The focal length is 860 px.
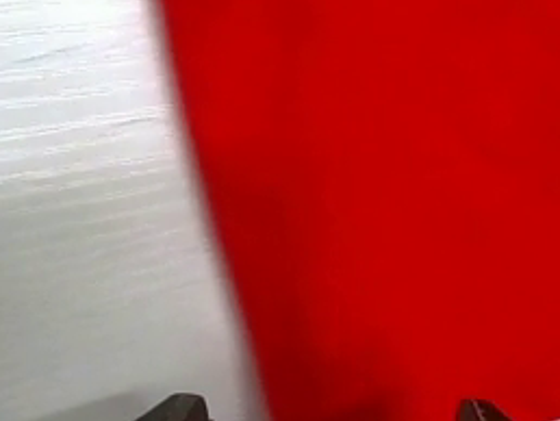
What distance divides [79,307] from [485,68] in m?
0.093

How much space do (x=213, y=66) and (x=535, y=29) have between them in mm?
70

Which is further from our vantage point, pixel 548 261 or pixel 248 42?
pixel 548 261

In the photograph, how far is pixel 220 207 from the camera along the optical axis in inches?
6.34

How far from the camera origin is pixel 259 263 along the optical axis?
167 mm

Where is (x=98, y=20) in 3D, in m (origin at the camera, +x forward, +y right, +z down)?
(0.146, -0.029, -0.030)

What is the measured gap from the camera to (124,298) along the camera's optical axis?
0.158 metres

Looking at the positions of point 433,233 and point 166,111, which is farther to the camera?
point 433,233

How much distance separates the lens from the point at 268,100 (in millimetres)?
159

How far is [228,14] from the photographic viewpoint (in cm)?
15.2

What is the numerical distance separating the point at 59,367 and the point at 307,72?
0.070 meters

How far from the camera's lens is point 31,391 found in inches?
6.09

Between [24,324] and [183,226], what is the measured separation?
0.107 ft

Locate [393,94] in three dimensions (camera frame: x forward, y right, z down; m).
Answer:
(0.169, 0.022, -0.022)

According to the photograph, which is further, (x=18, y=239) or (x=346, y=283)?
(x=346, y=283)

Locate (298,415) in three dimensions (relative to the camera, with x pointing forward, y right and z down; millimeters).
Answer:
(177, 4, 43)

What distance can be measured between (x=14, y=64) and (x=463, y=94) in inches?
3.38

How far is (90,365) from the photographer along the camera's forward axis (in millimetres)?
158

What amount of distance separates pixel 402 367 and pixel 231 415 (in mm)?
39

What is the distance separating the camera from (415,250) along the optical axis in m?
0.179

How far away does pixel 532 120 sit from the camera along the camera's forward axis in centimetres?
18.4
